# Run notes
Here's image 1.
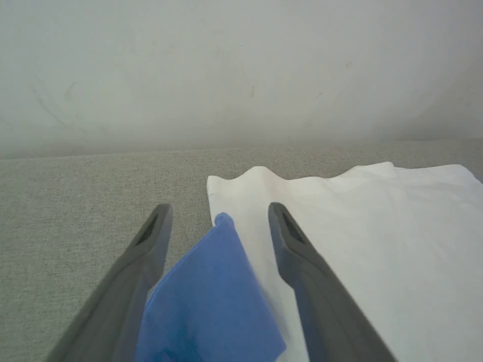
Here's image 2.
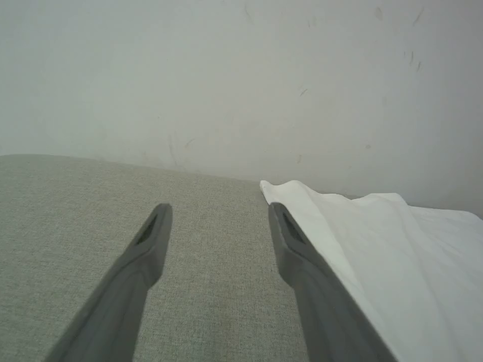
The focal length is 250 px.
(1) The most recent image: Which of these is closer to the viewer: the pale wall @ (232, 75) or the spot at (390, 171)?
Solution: pale wall @ (232, 75)
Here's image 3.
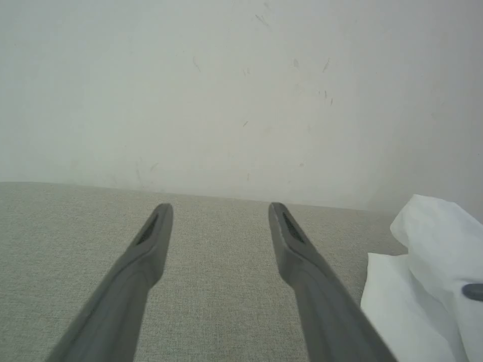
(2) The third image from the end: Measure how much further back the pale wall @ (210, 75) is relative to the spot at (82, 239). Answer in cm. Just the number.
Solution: 10.6
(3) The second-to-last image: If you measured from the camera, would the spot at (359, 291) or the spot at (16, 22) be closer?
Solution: spot at (359, 291)
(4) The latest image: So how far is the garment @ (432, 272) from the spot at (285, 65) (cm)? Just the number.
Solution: 44.2
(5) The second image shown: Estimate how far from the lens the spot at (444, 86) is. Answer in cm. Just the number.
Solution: 44.7
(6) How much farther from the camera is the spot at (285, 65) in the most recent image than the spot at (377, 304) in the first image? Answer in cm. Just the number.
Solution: 31.9
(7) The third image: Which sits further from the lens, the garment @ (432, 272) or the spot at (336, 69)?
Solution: spot at (336, 69)
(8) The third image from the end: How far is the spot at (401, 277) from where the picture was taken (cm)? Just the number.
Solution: 21.1
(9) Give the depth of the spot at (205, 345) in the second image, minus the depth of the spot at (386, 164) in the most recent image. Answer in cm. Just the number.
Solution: -47.9
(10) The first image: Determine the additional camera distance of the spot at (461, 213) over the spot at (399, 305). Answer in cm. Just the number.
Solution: 6.7
